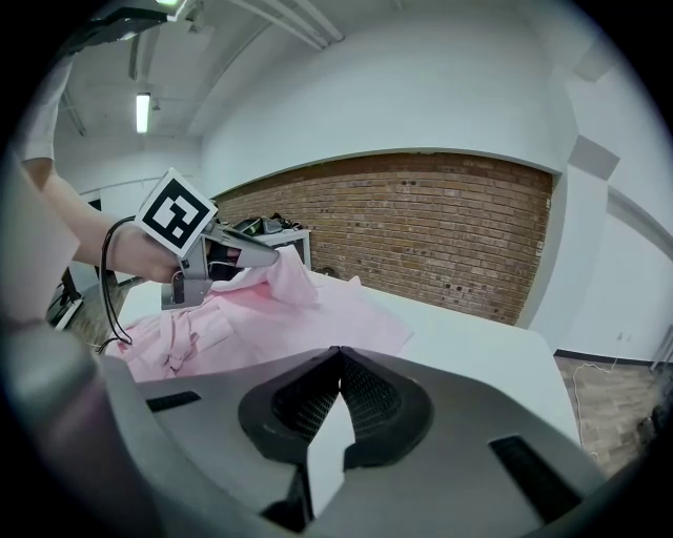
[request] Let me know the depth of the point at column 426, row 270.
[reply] 1.20 metres.
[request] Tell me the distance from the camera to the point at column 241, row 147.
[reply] 1.72 metres.
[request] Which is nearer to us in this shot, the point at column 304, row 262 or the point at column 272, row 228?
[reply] The point at column 272, row 228.
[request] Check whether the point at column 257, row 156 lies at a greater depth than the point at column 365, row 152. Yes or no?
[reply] Yes.
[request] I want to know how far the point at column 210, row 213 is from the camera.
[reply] 0.13 metres.
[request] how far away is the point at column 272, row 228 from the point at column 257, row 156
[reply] 1.14 metres.
